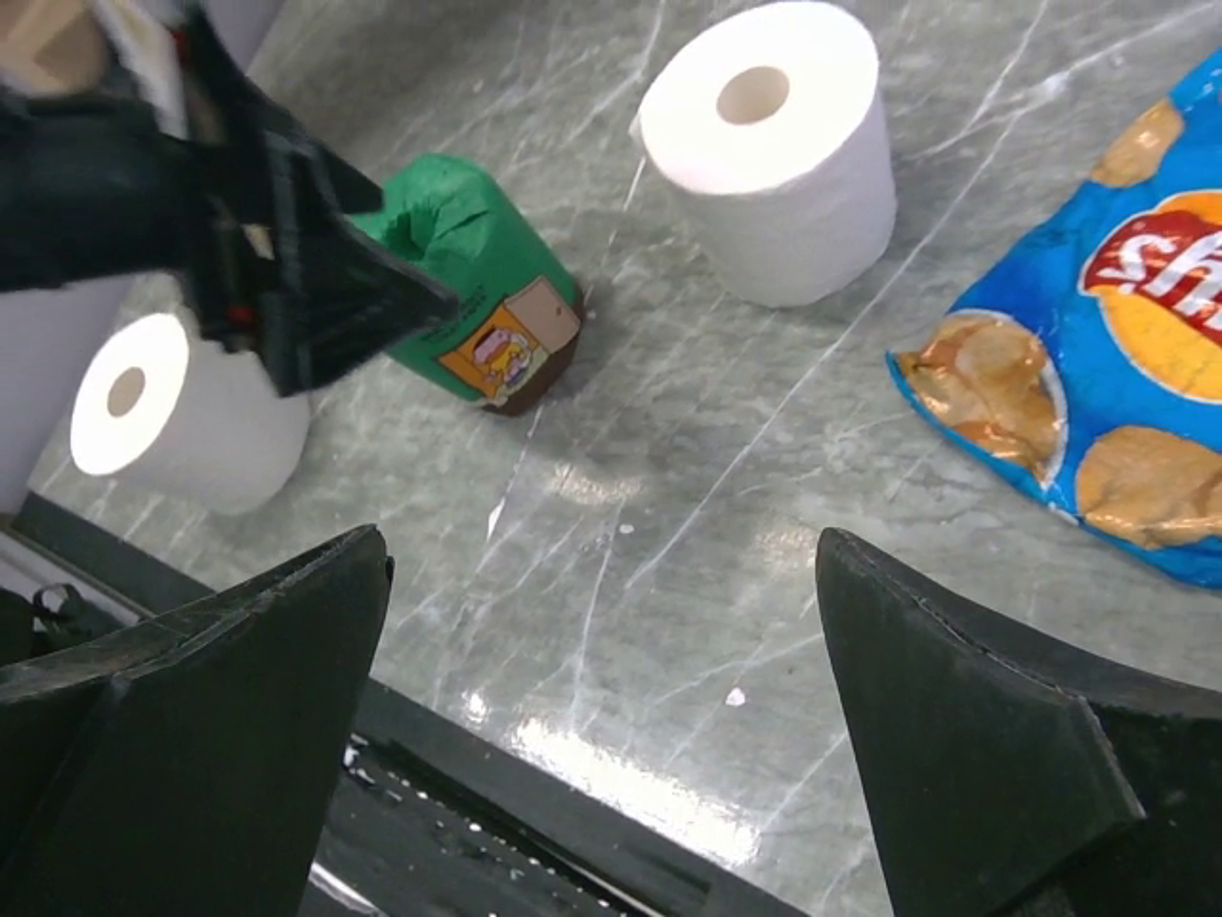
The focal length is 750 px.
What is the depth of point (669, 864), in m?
0.35
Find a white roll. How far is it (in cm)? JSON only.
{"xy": [760, 123], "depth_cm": 34.0}
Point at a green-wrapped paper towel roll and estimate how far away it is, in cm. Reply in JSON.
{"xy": [447, 218], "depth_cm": 38.9}
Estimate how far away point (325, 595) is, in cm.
11.9
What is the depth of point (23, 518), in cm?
66.7
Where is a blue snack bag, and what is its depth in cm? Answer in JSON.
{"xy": [1072, 371], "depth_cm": 32.1}
